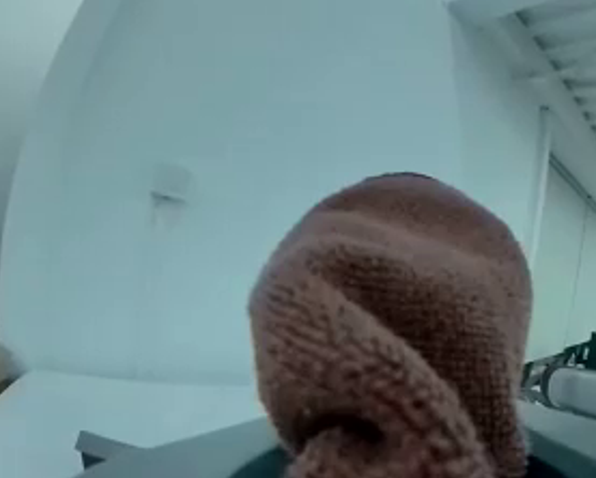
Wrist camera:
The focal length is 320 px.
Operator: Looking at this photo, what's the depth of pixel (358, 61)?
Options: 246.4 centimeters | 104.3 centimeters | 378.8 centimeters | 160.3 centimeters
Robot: 104.3 centimeters
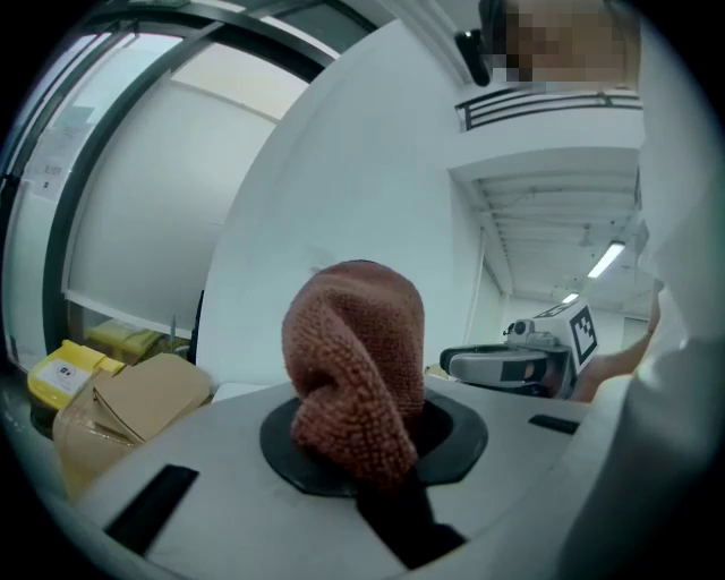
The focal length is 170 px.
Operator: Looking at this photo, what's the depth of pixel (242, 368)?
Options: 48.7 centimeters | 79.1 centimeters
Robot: 48.7 centimeters
